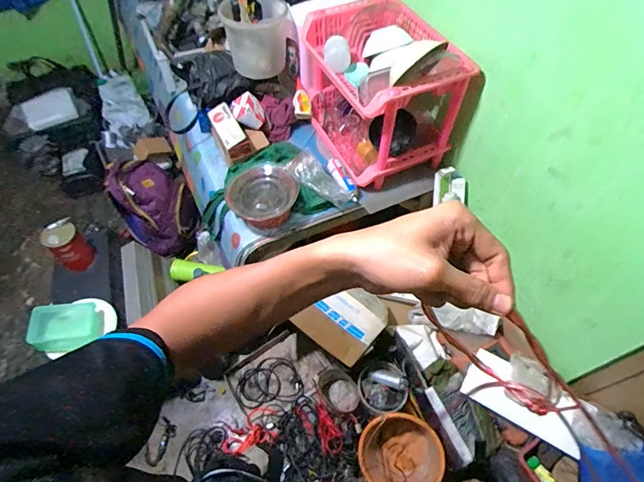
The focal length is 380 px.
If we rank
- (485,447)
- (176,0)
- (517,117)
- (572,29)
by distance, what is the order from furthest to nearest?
(176,0) → (485,447) → (517,117) → (572,29)

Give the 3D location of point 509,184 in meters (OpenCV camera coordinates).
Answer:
(0.509, -0.154, 1.043)

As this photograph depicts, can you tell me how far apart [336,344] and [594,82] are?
3.000 feet

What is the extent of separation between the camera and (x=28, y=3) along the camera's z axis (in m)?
1.987

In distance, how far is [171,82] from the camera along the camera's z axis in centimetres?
147.0

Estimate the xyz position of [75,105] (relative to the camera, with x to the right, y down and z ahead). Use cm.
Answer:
(-125.1, -68.7, 195.6)

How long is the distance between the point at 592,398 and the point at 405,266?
3.671ft

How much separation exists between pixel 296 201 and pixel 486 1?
0.676 m

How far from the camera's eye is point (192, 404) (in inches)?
54.40

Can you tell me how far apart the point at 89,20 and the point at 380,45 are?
4.963ft

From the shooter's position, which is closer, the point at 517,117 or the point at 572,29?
the point at 572,29

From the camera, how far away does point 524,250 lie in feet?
3.483

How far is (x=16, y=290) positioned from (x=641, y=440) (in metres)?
2.280

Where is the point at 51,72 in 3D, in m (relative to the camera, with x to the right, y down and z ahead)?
(-1.410, -0.877, 2.006)

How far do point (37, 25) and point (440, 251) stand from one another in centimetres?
282.2

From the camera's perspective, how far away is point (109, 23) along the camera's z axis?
197.4cm

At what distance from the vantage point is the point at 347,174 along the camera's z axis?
119.4 centimetres

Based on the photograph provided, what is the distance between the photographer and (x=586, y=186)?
0.850 m

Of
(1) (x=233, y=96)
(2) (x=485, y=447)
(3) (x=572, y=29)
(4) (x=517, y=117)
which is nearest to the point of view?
(3) (x=572, y=29)

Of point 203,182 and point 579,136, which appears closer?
point 579,136

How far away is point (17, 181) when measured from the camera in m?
1.979

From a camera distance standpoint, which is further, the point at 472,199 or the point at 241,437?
the point at 241,437

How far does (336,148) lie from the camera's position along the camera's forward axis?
1.263 meters
